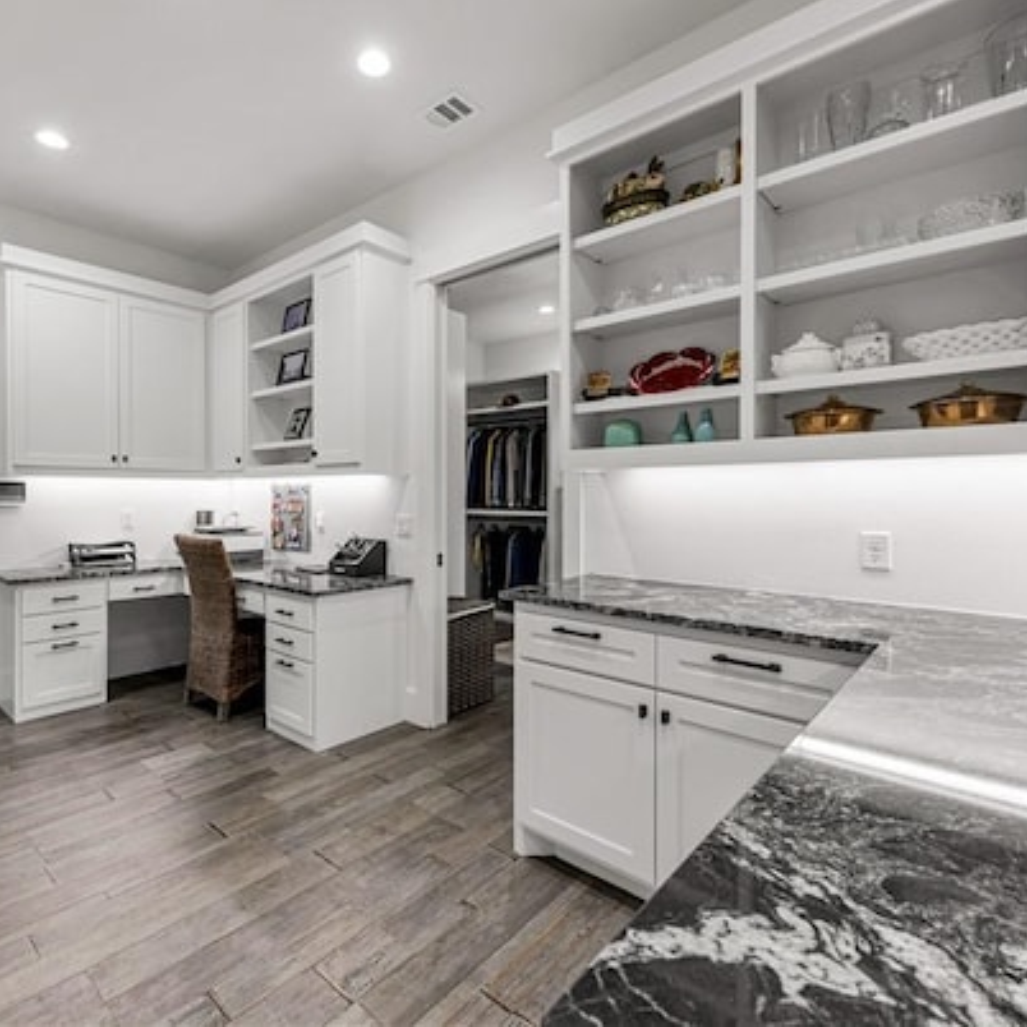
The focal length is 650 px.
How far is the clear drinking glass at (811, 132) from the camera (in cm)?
212.6
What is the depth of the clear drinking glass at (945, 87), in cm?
187.8
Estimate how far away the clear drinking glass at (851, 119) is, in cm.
204.5
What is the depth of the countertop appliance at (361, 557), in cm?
374.6
